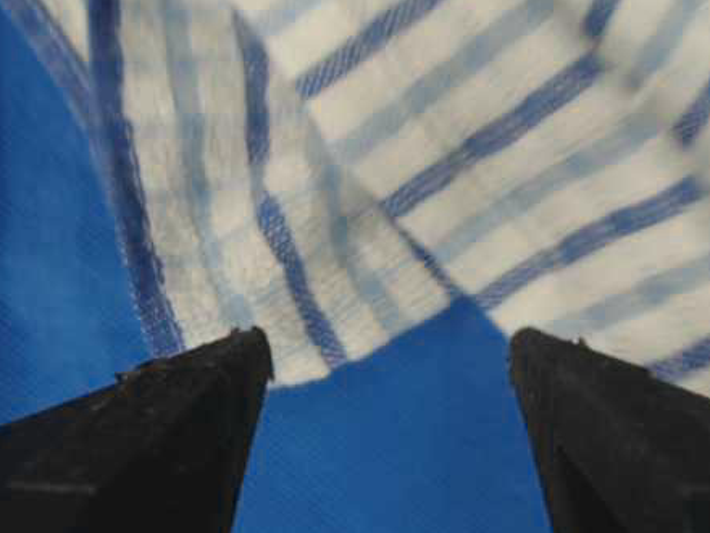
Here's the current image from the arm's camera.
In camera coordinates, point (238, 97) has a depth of 8.6 inches.
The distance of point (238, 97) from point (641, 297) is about 3.6 inches.
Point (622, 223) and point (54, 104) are 4.7 inches apart.
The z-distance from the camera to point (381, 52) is 8.3 inches.
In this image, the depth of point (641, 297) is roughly 8.2 inches.
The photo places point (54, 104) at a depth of 8.7 inches.
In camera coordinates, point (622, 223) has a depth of 8.2 inches.
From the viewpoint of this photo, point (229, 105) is 8.6 inches away.
